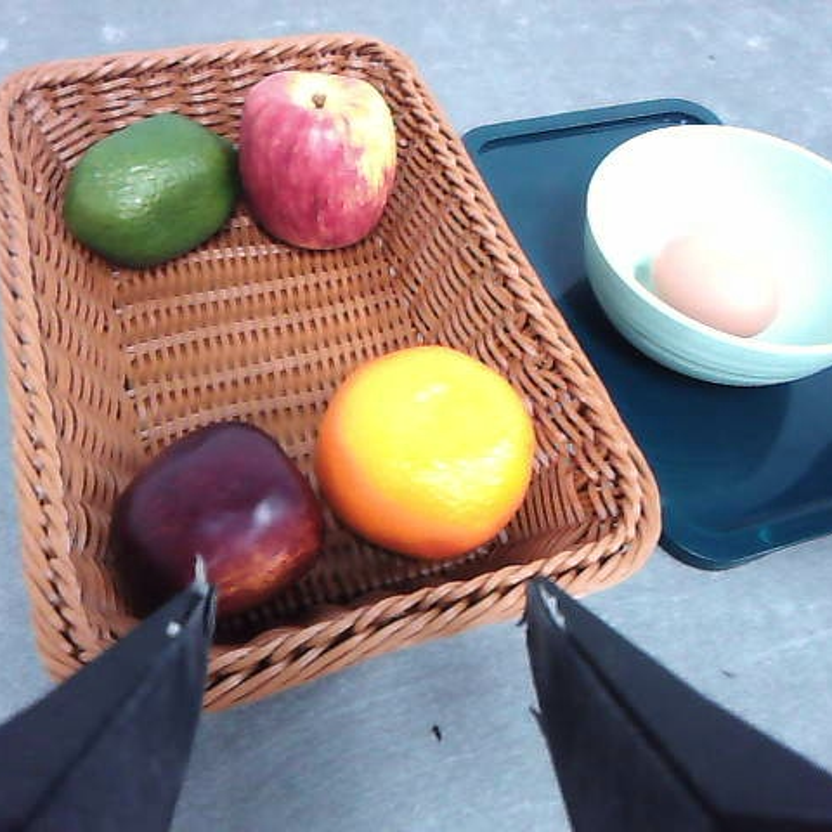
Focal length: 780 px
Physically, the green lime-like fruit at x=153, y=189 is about 7.9 cm in length.
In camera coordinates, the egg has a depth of 35.6 cm.
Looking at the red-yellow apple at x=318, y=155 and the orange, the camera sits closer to the orange.
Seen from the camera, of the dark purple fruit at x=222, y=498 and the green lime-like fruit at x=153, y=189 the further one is the green lime-like fruit.
